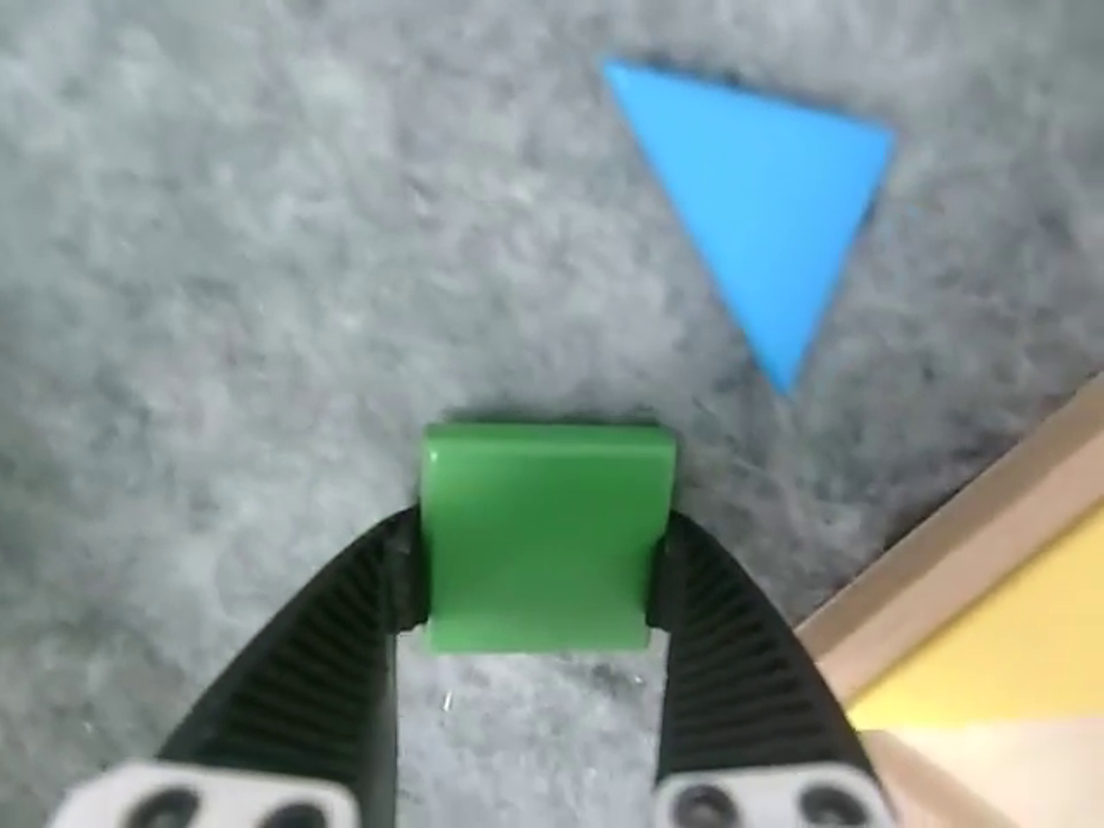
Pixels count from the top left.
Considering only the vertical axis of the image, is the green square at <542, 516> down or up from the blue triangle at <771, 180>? Down
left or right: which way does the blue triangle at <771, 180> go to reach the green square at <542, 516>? Left
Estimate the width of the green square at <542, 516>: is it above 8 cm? No
